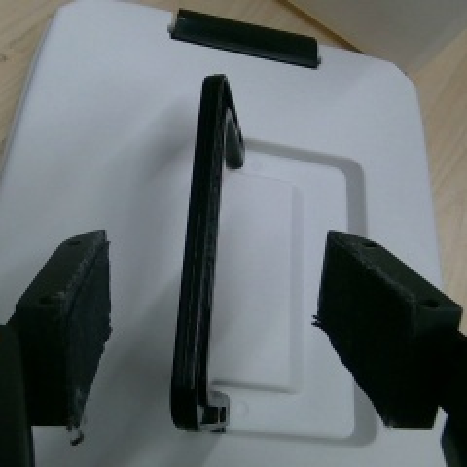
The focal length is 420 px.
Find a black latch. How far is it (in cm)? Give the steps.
Pixel: (244, 35)
Endpoints: (173, 23), (317, 54)
Apparent size = sqrt((317 - 173)^2 + (54 - 23)^2) = 147 px
True size ≈ 6.9 cm
Distance from the camera = focal length * true size / apparent size = 420 * 6.9 / 147 = 19.7 cm
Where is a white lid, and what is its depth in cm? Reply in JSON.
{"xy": [100, 146], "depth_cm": 16.7}
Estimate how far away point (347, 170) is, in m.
0.183
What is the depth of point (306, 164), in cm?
18.1
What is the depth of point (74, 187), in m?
0.160
